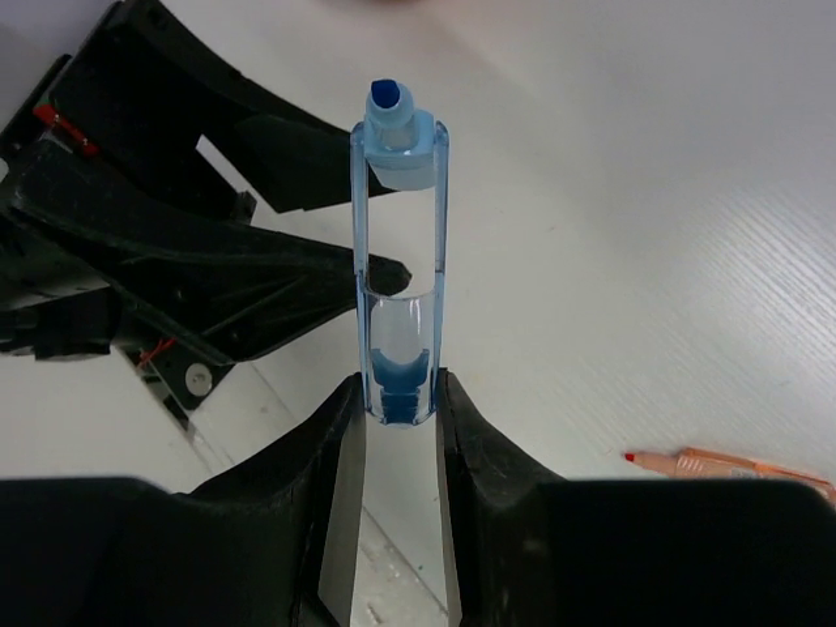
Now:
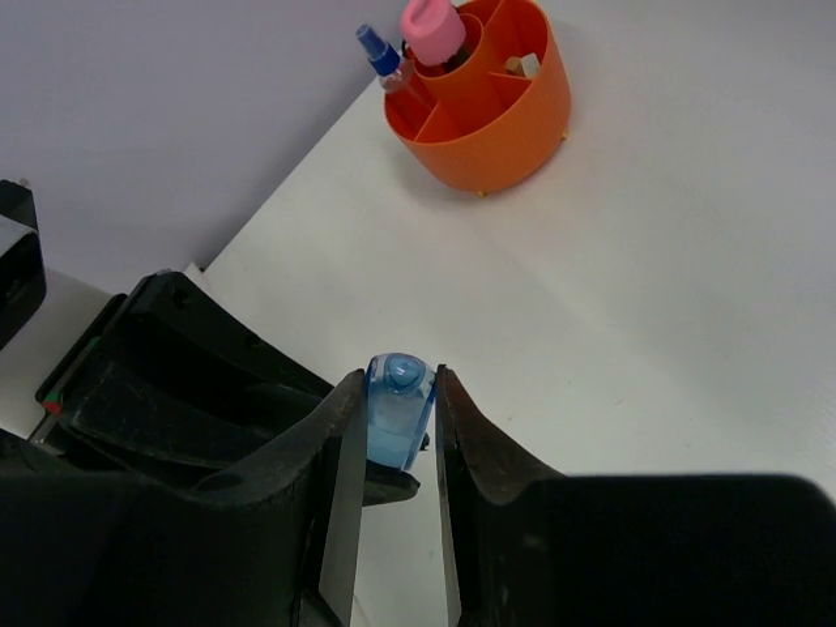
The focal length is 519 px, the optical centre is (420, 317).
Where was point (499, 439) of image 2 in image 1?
on the gripper
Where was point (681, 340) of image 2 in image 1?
[615, 162]
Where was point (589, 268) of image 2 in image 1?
[523, 84]
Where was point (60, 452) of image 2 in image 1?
moved
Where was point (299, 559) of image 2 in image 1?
on the gripper
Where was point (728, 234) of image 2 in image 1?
[669, 42]
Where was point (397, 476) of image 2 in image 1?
moved
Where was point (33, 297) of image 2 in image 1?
moved
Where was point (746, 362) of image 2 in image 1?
[676, 182]
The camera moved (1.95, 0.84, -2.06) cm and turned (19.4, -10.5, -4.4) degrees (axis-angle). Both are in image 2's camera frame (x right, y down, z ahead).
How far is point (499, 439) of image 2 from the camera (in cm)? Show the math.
In image 1: it moves with the camera, so can't triangulate
Depth ≈ 9.4 cm
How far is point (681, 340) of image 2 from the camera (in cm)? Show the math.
In image 1: (615, 162)
Lens distortion: small
Without the rotation = (615, 162) rotated by (-19.4, 10.5, 4.4) degrees = (729, 357)
Disparity in x = 729 - 681 = 48 px
Pixels from centre = 729 - 420 = 309 px
Depth = (focal length · move right - pixels from centre · move ahead) / disparity = (519 · 1.95 - 309 · (-2.06)) / 48 = (1012.05 - (-636.54)) / 48 = 1648.59 / 48 = 34.3 cm
